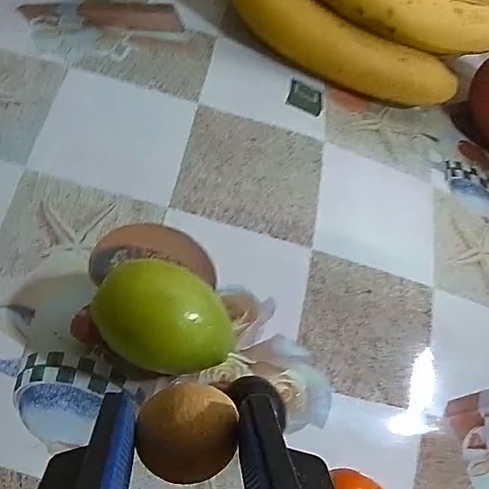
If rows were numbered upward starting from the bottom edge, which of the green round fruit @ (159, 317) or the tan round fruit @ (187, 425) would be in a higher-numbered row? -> the green round fruit
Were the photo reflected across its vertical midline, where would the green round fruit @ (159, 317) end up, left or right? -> right
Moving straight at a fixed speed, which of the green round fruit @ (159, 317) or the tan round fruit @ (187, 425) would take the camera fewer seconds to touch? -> the tan round fruit
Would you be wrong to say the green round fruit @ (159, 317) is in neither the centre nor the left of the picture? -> yes
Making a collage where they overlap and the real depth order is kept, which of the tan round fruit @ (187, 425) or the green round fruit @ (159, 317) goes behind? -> the green round fruit
